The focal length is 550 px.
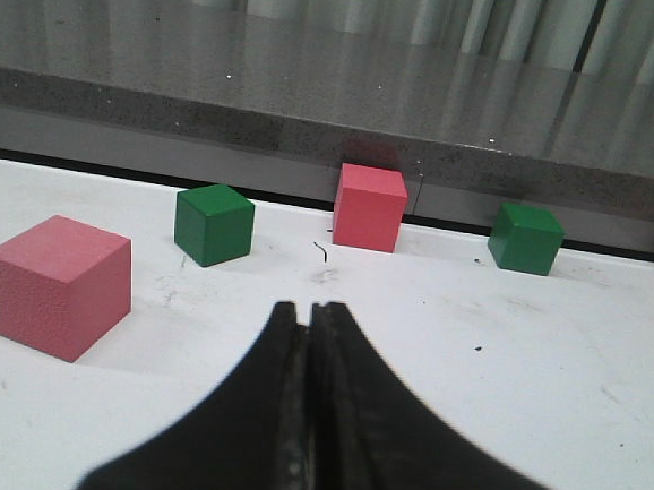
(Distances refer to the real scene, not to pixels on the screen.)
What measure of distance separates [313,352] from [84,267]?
9.96 inches

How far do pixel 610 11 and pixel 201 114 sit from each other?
919 millimetres

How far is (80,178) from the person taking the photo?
0.555m

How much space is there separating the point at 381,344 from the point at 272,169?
244 millimetres

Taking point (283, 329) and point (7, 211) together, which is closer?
point (283, 329)

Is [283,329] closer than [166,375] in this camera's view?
Yes

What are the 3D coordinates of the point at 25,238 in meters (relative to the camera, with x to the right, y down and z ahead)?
(-0.186, -0.004, 0.342)

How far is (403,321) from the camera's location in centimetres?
43.7

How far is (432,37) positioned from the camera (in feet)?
3.656

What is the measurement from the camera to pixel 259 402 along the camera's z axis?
79mm

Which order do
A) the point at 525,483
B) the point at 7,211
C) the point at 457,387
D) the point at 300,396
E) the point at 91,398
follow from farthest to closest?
the point at 7,211 > the point at 457,387 > the point at 91,398 > the point at 300,396 > the point at 525,483

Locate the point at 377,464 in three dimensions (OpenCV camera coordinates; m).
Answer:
(0.006, 0.025, 0.064)

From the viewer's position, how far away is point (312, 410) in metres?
0.107

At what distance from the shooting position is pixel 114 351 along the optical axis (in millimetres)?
357

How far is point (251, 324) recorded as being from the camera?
402 millimetres

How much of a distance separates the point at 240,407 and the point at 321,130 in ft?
1.589

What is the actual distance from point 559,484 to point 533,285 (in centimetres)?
22.3

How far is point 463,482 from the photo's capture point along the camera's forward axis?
0.203 feet

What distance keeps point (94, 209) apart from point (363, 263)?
25.0 centimetres

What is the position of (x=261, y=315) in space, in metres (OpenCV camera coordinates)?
(-0.048, 0.052, 0.414)

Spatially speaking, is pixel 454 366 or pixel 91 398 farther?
pixel 454 366

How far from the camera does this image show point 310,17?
1.110 m

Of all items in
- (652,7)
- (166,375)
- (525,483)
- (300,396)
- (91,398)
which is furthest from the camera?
(652,7)
